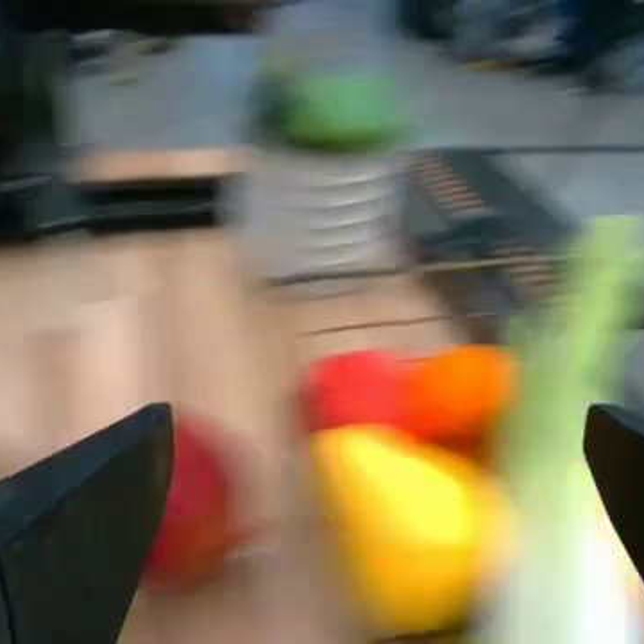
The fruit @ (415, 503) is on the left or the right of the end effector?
right
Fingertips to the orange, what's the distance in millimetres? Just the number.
190
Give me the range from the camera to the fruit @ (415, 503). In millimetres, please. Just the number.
228
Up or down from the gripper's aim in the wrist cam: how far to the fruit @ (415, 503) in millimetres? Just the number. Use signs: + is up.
-91
